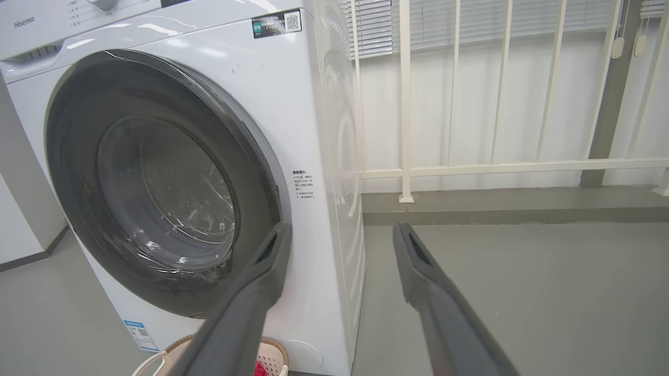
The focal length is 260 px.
Measured in 3D, the distance from point (254, 24) to point (519, 269) is 99.9 cm.
In the real scene, point (465, 241) and point (249, 15) are separated by 104.9 cm, point to point.
Of point (519, 269) and point (554, 338), the lower depth value goes to point (554, 338).
Relative to the camera, point (465, 241) sits at a depth of 104.9 cm.
The segment joining point (163, 173) and point (140, 184) has a length of 7.5 cm.
Along the camera's viewing axis, point (249, 15) is 31.4 cm out.
